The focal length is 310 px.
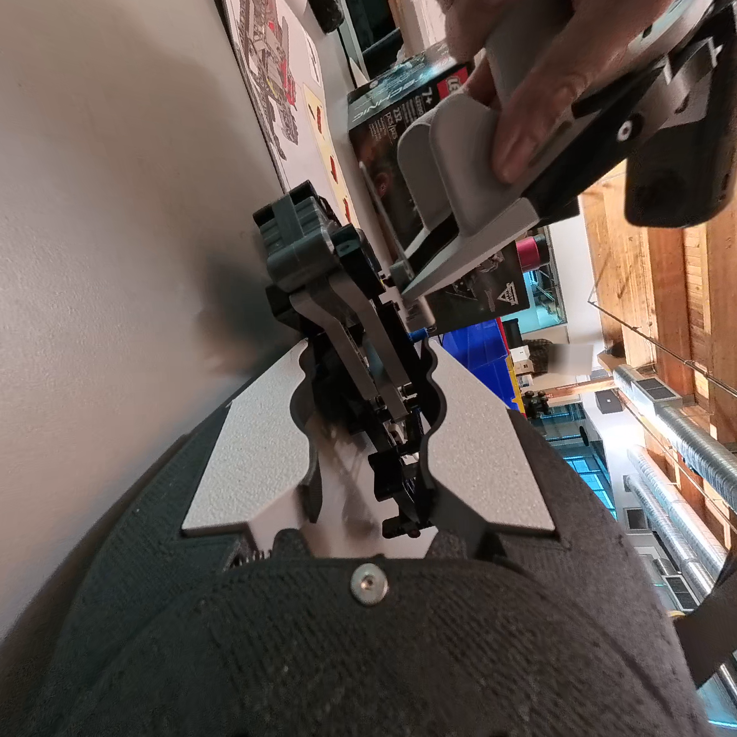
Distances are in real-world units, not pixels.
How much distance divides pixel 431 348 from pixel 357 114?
14.76 inches

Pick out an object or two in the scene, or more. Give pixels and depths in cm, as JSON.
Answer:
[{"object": "dark grey block", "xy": [295, 247], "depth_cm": 10.4}]

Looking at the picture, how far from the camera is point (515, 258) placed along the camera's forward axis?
1.183 feet

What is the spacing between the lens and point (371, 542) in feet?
0.592

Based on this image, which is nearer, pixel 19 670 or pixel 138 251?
pixel 19 670

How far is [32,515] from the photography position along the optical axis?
6.3cm

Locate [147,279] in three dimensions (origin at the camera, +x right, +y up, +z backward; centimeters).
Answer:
(-6.9, 2.8, -9.7)

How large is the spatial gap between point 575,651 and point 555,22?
0.607ft

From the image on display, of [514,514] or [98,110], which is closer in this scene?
[514,514]

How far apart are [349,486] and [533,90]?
0.191 meters

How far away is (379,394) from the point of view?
14.4cm

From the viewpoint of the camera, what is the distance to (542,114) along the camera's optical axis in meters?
0.113

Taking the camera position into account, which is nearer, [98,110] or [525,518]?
[525,518]

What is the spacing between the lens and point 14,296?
0.224 feet

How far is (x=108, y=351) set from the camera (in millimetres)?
82

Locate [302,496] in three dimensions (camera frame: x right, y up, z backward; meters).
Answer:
(-0.015, -0.029, -0.071)

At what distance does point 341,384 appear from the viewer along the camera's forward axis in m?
0.149

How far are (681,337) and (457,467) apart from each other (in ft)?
21.332
